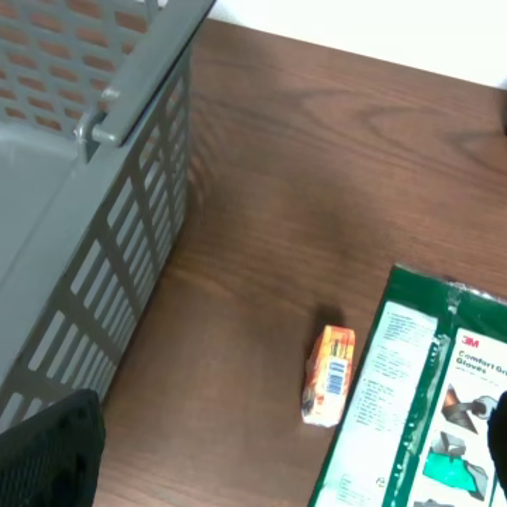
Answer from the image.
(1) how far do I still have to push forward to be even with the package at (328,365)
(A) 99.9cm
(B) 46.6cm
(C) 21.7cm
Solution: (C)
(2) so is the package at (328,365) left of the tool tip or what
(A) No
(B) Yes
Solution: (A)
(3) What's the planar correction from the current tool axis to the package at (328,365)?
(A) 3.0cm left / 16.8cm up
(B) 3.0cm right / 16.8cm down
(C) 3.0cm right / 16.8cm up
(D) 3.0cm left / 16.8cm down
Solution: (B)
